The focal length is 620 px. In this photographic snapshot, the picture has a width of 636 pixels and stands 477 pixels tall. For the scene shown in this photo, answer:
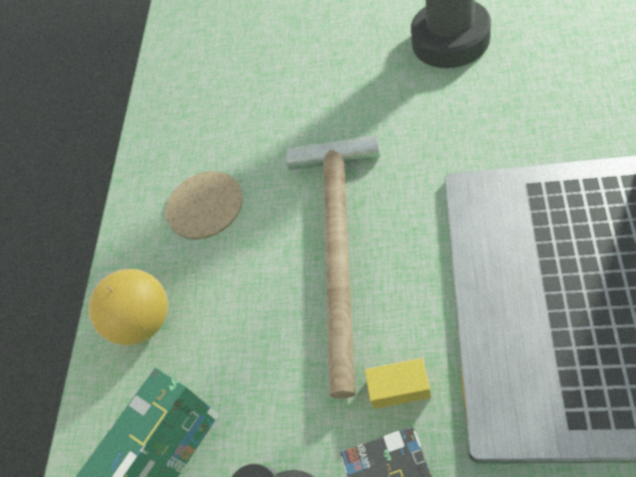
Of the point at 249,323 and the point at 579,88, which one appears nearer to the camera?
the point at 249,323

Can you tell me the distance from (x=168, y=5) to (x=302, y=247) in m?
0.525

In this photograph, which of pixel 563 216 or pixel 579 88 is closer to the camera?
pixel 563 216

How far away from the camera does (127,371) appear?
66.7cm

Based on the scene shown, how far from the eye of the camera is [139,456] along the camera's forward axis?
0.526 meters

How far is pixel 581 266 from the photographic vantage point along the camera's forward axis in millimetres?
612

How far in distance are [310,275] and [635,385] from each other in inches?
12.94

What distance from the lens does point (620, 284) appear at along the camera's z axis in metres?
0.595

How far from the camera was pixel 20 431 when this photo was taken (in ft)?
5.080

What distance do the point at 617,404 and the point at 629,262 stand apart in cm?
14.3

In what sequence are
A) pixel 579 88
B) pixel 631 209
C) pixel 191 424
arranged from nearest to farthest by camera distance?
pixel 191 424 < pixel 631 209 < pixel 579 88

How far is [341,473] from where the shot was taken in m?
0.569

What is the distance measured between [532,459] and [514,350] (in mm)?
98

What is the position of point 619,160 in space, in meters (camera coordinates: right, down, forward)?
(0.322, -0.083, 0.667)

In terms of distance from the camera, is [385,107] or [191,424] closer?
[191,424]

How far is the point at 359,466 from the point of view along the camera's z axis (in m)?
0.495

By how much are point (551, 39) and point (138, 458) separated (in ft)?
2.229

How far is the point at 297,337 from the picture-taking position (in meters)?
0.648

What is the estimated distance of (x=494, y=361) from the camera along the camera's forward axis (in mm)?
582

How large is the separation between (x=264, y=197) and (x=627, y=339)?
41.6 cm

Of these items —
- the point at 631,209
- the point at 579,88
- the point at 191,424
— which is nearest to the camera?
the point at 191,424

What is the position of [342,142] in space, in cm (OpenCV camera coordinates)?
(2.9, -11.3, 73.7)

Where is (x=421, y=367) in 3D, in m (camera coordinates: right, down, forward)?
(0.096, 0.119, 0.577)
